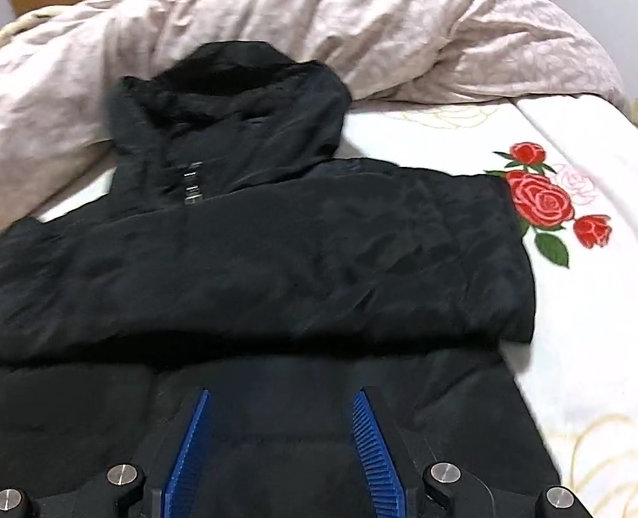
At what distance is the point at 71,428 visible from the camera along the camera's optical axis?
22.4 cm

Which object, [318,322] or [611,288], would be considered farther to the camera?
[611,288]

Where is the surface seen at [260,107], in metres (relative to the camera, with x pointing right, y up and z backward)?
(-0.069, 0.188, -0.464)

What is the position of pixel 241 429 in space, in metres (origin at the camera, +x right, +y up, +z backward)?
(-0.045, -0.102, -0.220)

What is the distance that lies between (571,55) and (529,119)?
15.7 cm

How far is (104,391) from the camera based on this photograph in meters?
0.248

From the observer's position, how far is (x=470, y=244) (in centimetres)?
29.2

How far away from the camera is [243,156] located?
1.274 ft

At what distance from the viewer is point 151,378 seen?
25.7 centimetres

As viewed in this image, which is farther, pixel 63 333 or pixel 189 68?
pixel 189 68

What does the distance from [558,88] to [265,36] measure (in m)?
0.429

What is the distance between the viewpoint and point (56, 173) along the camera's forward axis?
0.474m

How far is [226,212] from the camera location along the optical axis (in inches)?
11.21

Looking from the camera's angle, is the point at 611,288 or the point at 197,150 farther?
the point at 197,150

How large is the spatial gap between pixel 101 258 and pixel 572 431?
0.387 m

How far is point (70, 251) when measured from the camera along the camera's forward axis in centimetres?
31.2

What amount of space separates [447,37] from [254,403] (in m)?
0.520

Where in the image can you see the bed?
(626,356)
